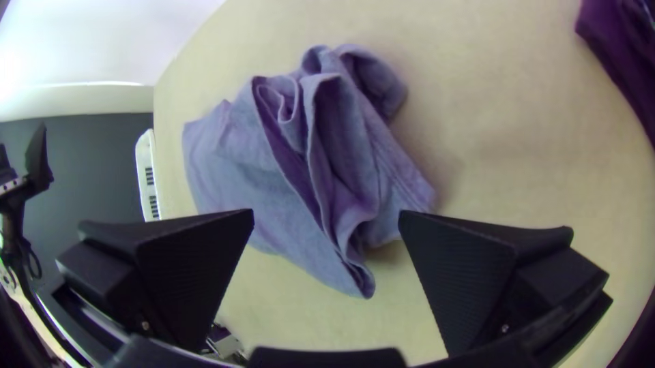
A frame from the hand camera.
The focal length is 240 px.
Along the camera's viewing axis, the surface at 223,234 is 0.074 m out.
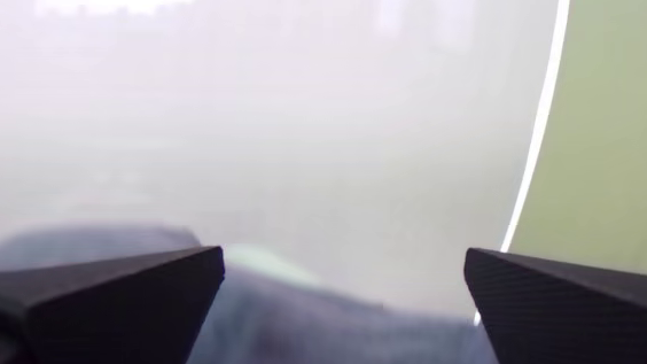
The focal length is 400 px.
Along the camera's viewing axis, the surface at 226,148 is 0.445 m out.
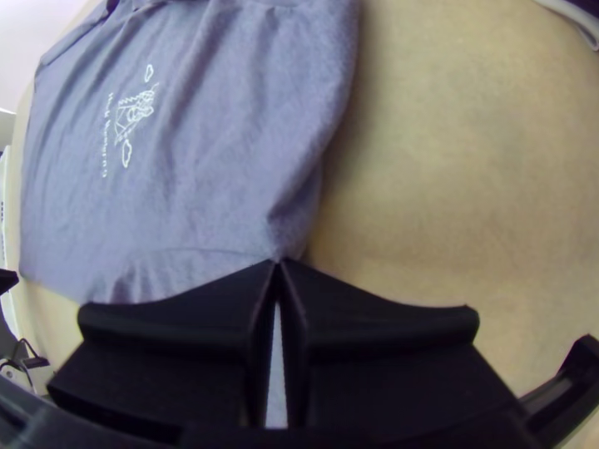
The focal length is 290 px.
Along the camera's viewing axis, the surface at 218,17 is 0.138 m out.
